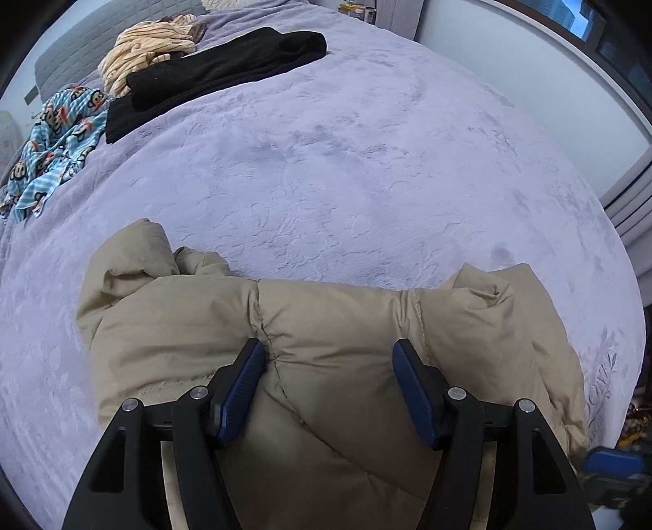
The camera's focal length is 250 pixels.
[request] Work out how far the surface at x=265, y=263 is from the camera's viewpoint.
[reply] 212 mm
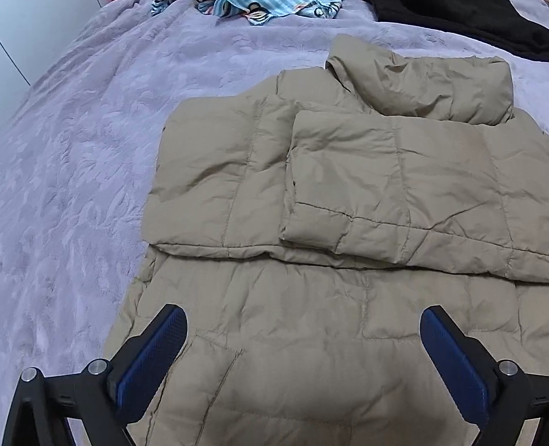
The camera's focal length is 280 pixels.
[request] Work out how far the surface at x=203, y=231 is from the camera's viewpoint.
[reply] 226 mm
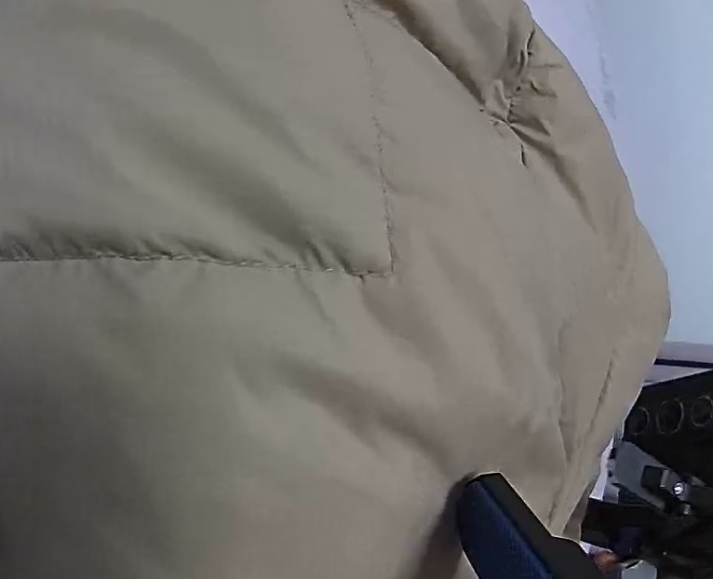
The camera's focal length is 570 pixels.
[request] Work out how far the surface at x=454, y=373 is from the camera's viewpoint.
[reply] 112 mm
